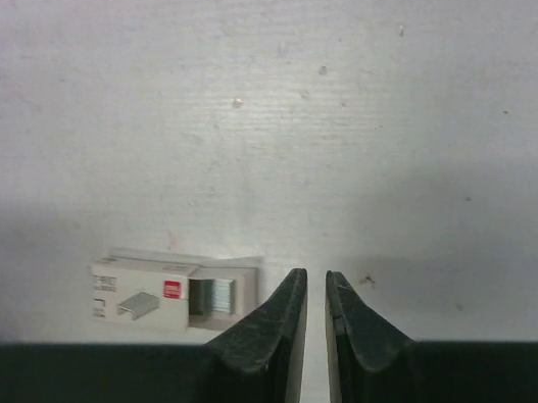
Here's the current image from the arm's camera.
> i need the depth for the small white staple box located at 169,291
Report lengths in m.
0.191
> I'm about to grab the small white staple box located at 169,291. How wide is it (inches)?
1.5
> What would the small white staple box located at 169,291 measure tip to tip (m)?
0.079
